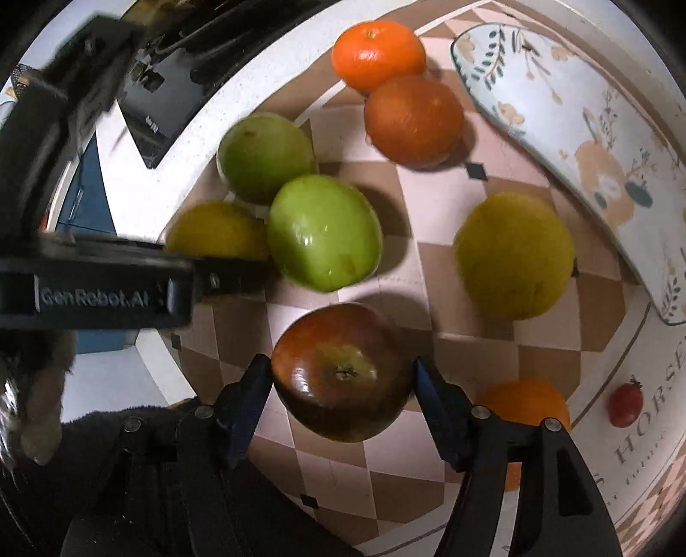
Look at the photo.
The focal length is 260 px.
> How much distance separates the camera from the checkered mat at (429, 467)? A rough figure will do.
About 0.12 m from the camera.
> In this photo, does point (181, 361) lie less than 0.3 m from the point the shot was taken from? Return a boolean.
True
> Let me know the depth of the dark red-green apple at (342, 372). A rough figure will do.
Somewhere near 0.09 m.
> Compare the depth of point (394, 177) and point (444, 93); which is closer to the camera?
Looks like point (444, 93).
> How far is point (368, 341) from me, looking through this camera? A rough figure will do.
0.09 m.
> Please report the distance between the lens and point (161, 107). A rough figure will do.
It's 0.21 m away.
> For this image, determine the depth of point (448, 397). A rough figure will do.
That's 0.08 m.
